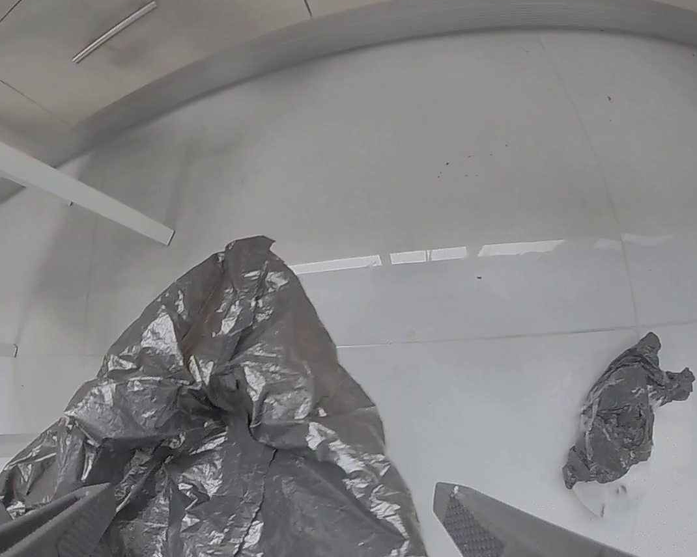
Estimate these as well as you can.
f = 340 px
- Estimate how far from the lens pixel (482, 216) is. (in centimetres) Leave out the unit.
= 39.5
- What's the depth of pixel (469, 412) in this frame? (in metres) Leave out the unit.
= 0.343
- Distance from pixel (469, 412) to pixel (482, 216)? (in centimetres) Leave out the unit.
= 21.9
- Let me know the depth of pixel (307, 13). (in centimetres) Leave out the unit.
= 37.5
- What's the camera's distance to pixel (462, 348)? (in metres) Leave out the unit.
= 0.362
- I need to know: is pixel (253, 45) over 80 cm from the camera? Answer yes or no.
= No
